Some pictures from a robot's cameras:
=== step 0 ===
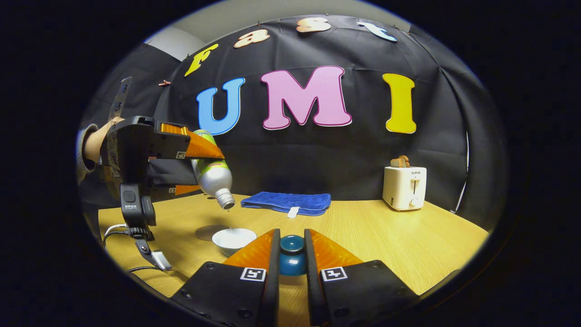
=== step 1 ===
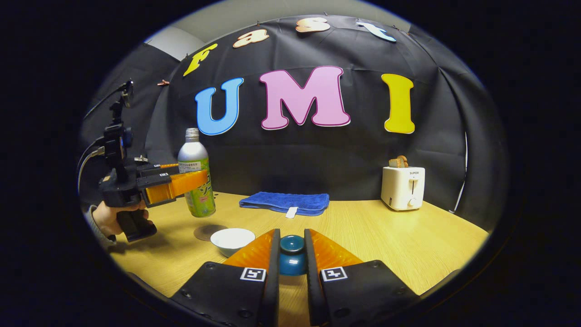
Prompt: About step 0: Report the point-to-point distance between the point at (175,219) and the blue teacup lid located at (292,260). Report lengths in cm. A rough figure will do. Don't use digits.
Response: Forty-six centimetres.

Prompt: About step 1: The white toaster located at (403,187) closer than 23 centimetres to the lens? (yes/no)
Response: No.

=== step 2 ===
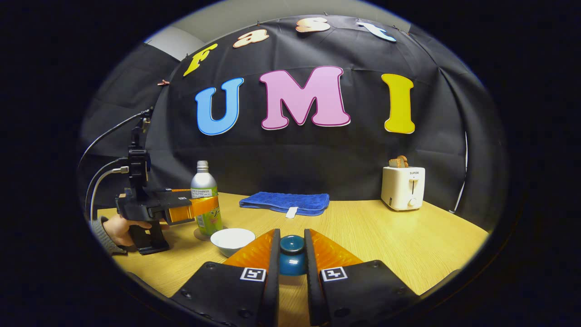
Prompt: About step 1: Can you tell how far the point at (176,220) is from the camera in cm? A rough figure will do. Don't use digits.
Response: Thirty-three centimetres.

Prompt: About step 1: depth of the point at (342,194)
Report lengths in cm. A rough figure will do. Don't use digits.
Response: Fifty-eight centimetres.

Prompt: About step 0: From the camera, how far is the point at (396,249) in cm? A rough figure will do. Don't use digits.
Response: Eighteen centimetres.

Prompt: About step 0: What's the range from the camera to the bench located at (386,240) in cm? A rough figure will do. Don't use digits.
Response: Twenty-two centimetres.

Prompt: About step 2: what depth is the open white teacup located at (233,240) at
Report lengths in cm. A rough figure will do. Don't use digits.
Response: Twenty-one centimetres.

